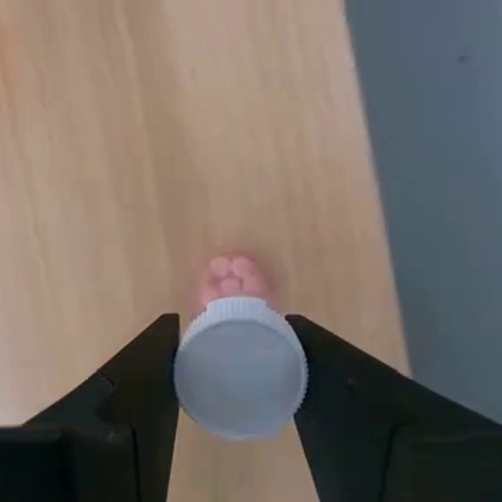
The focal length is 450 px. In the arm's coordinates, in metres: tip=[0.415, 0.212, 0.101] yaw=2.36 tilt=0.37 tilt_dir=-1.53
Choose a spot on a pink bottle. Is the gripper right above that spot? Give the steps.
Pink bottle: at (240, 366)
Going straight down, the gripper lands at: (233, 334)
Error right in the picture ≈ 0.006 m
Error up in the picture ≈ 0.001 m
Picture right, in the arm's axes = (cos(yaw), sin(yaw)) = (cos(2.36), sin(2.36)) = (-0.710, 0.704)
Picture up, in the arm's axes = (-sin(yaw), cos(yaw)) = (-0.704, -0.710)
Move = error right × picture right + error up × picture up = 0.006 × (-0.710, 0.704) + 0.001 × (-0.704, -0.710) = (-0.005, 0.004) m
New position = tip + move = (0.415, 0.212) + (-0.005, 0.004) = (0.410, 0.216) m
Length of the move = √((-0.005)² + 0.004²) = 0.006 m
Lined up (within 0.02 m)? 0.006 < 0.02, so yes
